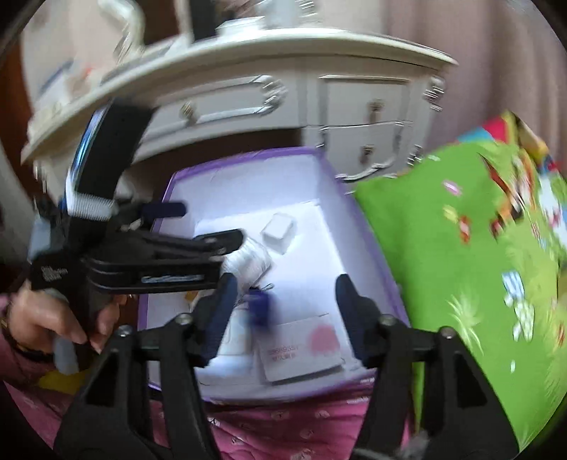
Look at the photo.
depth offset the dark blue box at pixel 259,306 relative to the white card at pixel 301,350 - 57mm
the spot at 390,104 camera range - 381mm
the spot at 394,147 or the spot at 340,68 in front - the spot at 340,68
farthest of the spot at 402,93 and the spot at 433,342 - the spot at 402,93
